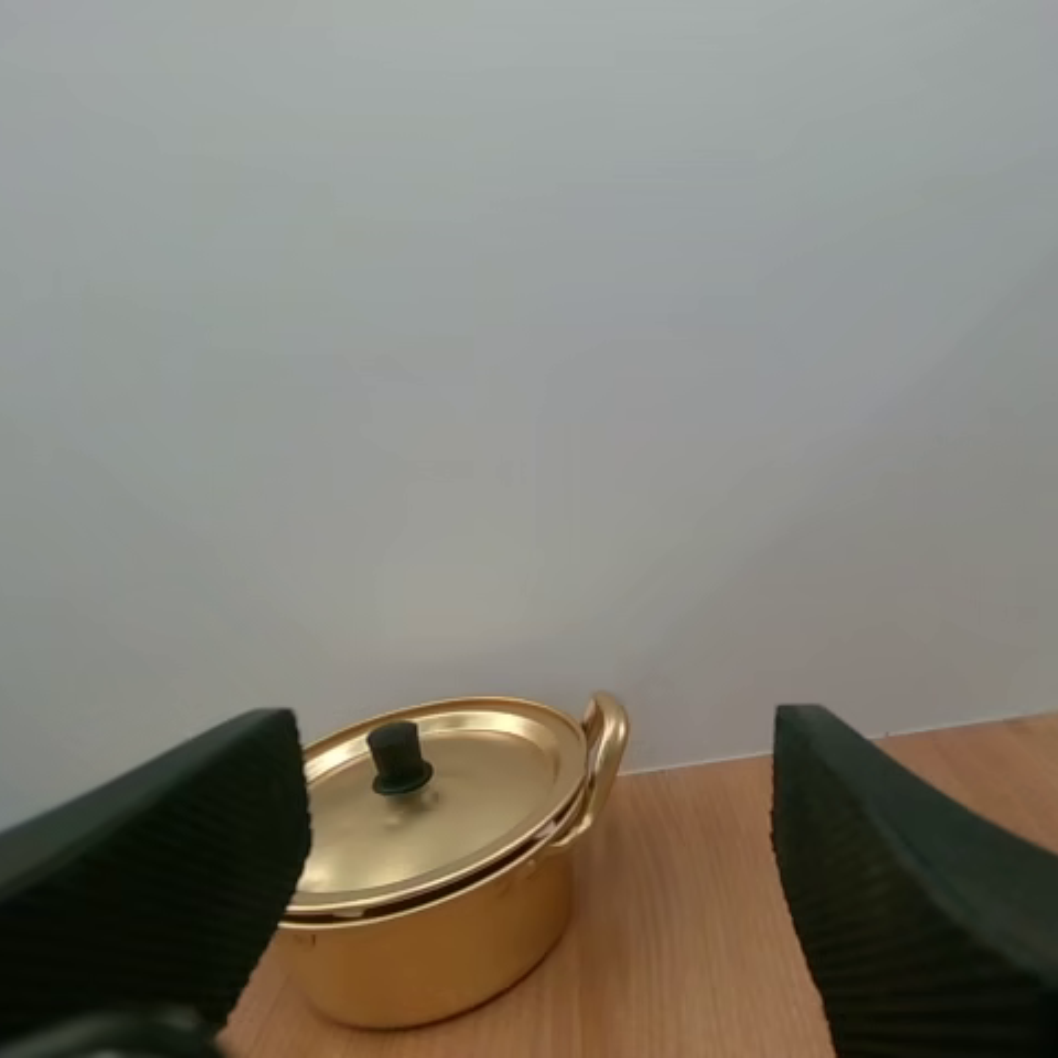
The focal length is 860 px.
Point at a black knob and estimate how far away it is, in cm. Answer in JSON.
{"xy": [402, 770], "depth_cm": 38.2}
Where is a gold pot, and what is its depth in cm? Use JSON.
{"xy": [455, 805], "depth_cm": 36.8}
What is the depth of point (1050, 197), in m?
0.430
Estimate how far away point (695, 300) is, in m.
0.442
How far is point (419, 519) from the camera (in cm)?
47.4
